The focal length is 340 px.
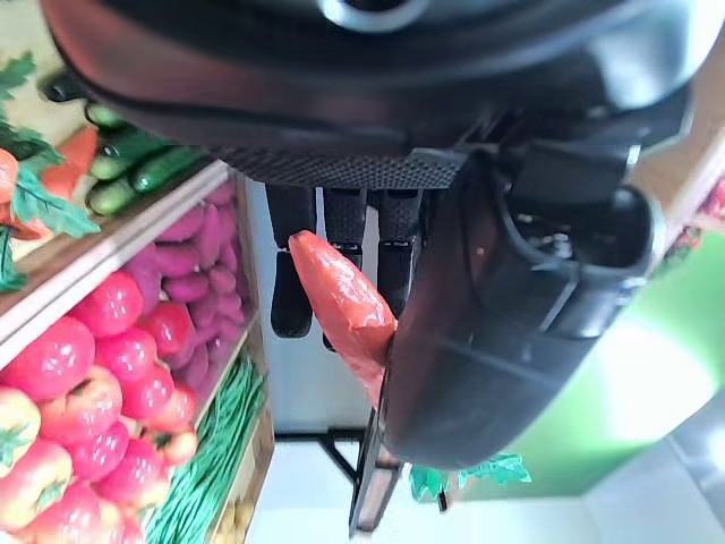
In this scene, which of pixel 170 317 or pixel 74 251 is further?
pixel 170 317

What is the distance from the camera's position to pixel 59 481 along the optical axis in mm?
296

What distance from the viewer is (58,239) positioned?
326 millimetres

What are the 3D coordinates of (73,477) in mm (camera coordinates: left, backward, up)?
(297, -330, -185)

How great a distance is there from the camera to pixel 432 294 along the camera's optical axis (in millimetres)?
66

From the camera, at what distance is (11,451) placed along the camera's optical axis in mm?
250

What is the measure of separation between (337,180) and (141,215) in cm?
39.7

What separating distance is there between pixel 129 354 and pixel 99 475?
125 mm

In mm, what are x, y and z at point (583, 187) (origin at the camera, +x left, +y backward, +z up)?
(-31, -52, 15)

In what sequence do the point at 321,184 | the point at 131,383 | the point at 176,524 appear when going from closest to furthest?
1. the point at 321,184
2. the point at 131,383
3. the point at 176,524

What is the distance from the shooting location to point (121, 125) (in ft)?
1.230

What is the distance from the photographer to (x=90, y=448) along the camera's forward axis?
33.7cm

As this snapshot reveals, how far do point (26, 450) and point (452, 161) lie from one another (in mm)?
377

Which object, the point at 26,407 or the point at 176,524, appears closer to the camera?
the point at 26,407

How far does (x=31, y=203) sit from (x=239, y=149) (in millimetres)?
317

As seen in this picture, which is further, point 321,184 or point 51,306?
point 51,306

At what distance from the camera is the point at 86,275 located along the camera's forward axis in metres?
0.326

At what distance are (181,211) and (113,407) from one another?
0.827 ft

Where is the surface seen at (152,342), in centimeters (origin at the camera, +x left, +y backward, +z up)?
(28.2, -42.8, -7.0)

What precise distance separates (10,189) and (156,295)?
0.732ft

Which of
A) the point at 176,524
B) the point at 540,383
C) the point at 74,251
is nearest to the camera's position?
the point at 540,383

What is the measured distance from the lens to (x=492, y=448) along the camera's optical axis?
7.9cm

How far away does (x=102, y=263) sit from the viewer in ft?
1.126
